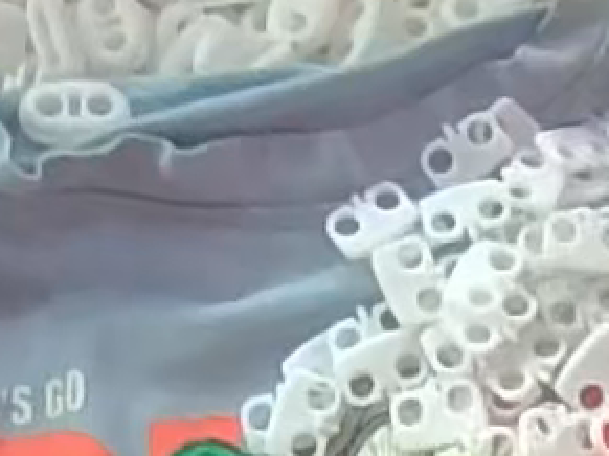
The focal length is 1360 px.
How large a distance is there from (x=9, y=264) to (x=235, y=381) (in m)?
0.056

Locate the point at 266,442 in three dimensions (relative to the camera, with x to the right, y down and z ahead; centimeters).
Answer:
(-0.7, 4.3, 27.2)

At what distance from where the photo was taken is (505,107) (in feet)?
0.940

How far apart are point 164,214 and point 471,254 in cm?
6.6

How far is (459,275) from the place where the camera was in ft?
0.897

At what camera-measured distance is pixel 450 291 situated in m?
0.271

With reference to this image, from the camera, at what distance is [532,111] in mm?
291

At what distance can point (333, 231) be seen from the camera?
0.282m

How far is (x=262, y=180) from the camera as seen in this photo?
0.282 m

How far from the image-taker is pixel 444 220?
28.1 cm

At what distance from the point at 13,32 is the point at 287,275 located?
0.084 metres

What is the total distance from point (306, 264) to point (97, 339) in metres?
0.046

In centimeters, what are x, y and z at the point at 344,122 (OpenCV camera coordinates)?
(0.8, -2.2, 28.5)

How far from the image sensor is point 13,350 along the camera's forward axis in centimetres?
29.2

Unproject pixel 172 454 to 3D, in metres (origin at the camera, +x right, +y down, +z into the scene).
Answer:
(-0.026, 0.046, 0.276)

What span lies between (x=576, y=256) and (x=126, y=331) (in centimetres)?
9.4

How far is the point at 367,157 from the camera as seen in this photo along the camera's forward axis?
11.24 inches
